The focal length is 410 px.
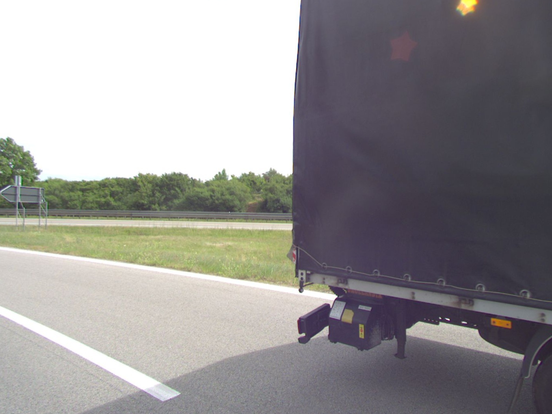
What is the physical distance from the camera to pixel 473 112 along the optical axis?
2432mm

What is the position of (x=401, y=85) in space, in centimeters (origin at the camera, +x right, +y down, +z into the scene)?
(85, -80, 269)

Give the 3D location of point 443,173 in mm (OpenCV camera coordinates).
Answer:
(1063, -205, 2529)

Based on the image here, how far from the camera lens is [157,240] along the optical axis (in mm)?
22725

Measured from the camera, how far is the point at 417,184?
264 cm

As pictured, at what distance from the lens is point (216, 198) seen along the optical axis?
5973cm

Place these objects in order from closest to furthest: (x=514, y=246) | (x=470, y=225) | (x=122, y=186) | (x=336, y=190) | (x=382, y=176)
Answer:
(x=514, y=246), (x=470, y=225), (x=382, y=176), (x=336, y=190), (x=122, y=186)

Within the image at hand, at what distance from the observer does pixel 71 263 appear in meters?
11.0

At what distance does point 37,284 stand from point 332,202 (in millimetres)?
7279

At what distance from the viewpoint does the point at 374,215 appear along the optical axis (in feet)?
9.39

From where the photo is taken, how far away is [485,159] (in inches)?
92.4

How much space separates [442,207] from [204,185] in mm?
66531

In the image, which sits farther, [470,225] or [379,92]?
[379,92]

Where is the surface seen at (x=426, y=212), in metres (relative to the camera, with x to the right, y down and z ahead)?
(0.97, 0.04, 2.58)

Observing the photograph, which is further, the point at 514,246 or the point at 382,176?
the point at 382,176

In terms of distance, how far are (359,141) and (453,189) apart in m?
0.78

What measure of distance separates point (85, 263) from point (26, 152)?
71422mm

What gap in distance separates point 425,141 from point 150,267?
864 centimetres

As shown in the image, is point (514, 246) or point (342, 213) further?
point (342, 213)

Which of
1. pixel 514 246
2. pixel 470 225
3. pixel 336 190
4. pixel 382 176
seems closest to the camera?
pixel 514 246

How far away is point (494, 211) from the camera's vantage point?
2.33 m

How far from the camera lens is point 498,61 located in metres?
2.30

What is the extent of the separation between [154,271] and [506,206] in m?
8.34
